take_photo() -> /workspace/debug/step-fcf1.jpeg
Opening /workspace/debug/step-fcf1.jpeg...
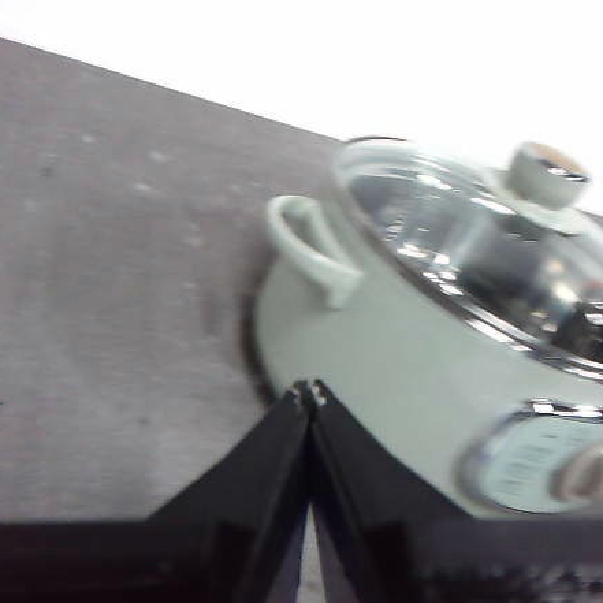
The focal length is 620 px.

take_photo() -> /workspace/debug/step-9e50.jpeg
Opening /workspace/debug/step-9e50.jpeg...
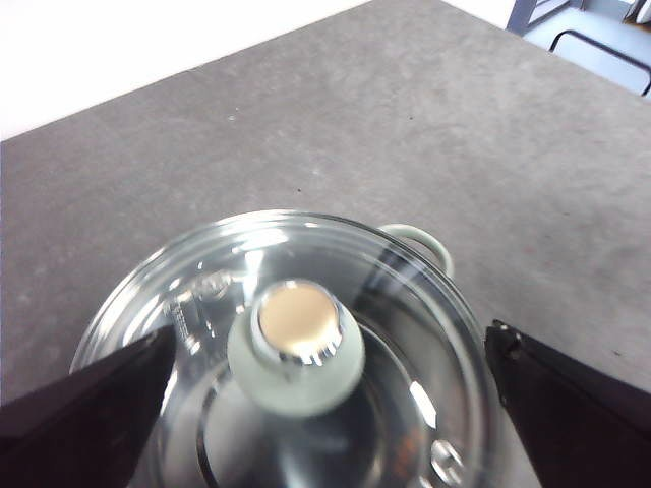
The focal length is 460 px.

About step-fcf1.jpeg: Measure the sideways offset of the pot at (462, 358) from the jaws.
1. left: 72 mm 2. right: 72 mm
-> 2
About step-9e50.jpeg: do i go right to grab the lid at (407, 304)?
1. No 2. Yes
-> 2
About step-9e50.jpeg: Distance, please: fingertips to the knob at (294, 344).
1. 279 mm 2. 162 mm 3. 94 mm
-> 3
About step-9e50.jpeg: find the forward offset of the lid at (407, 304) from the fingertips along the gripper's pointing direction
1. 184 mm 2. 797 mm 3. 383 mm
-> 1
